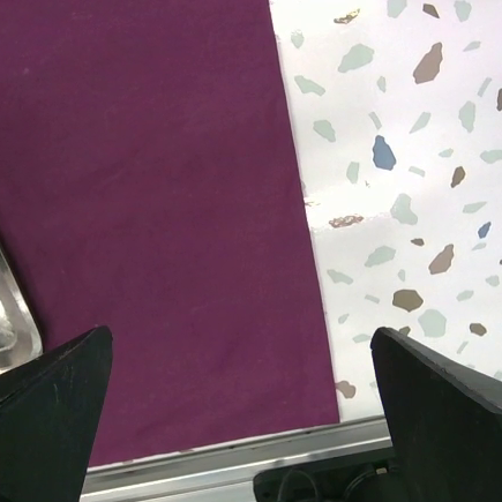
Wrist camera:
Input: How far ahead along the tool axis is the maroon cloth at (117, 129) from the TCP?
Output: Looks like 6.0 inches.
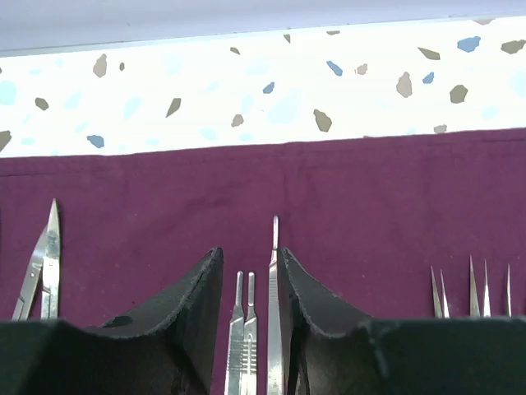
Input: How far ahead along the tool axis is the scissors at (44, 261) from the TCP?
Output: Looks like 1.6 inches.
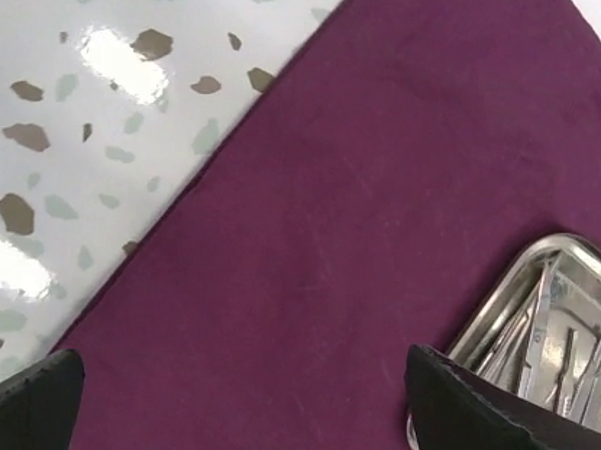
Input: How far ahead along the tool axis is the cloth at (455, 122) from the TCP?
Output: Looks like 7.2 inches.
